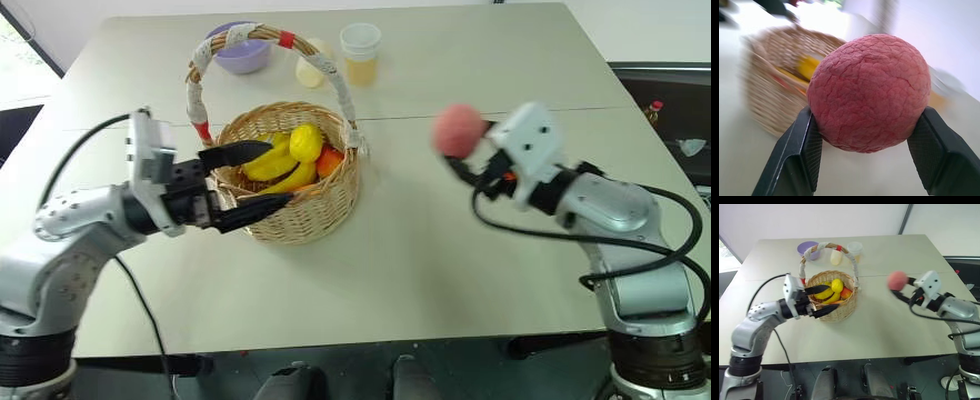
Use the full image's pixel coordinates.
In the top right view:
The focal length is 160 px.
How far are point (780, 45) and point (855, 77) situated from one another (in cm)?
25.6

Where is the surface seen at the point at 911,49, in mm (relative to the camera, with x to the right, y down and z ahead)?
(31, -23, 77)

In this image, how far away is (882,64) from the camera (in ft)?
0.227

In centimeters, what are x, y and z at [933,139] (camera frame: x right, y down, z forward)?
(3.4, 1.7, 6.3)

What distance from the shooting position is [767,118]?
20.1 centimetres

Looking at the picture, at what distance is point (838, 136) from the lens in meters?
0.073

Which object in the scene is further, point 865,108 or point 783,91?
point 783,91

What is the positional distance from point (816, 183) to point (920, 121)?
0.055 m

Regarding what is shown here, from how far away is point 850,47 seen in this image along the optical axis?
7.8 cm

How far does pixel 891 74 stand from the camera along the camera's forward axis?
2.68 inches

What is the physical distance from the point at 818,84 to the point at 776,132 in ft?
0.537

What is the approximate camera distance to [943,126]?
2.63 inches

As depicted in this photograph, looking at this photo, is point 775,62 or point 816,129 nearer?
point 816,129

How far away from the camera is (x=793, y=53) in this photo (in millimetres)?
307

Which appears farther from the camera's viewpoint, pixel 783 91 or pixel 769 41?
pixel 769 41

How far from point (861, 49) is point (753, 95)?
0.567ft

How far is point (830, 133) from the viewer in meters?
0.074
